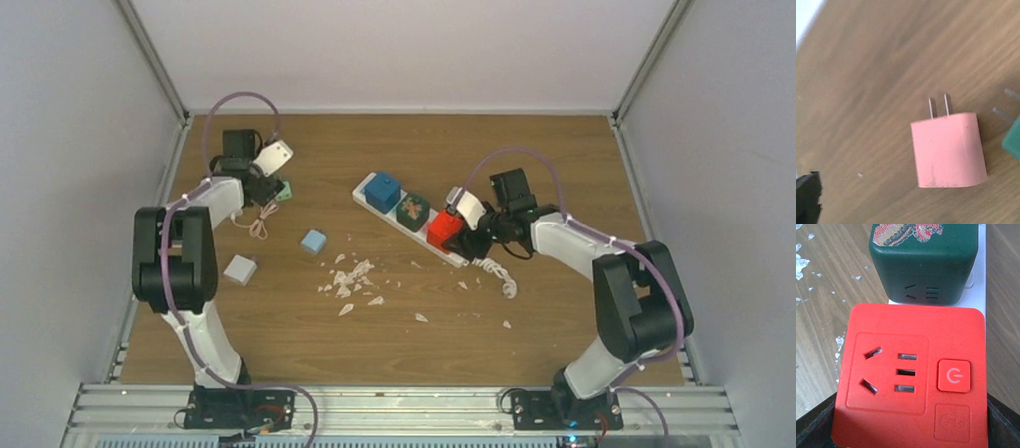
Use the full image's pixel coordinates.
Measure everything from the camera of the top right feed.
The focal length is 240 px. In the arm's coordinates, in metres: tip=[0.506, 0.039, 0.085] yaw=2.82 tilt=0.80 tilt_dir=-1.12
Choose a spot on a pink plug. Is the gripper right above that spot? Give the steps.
Pink plug: pixel (947, 150)
Spot straight below the gripper: (978, 168)
Gap right in the picture ≈ -0.016 m
Gap up in the picture ≈ 0.009 m
Picture right, in the arm's axes = (cos(yaw), sin(yaw)) = (cos(2.82), sin(2.82)) = (-0.949, 0.316)
Picture up, in the arm's axes = (-sin(yaw), cos(yaw)) = (-0.316, -0.949)
Move = gap right · picture right + gap up · picture up = -0.016 · (-0.949, 0.316) + 0.009 · (-0.316, -0.949) = (0.012, -0.014) m
Goal = tip + move = (0.506, 0.039) + (0.012, -0.014) = (0.518, 0.025) m
Distance to move = √(0.012² + (-0.014)²) = 0.018 m
Lined up (within 0.02 m)? 0.018 < 0.02, so yes
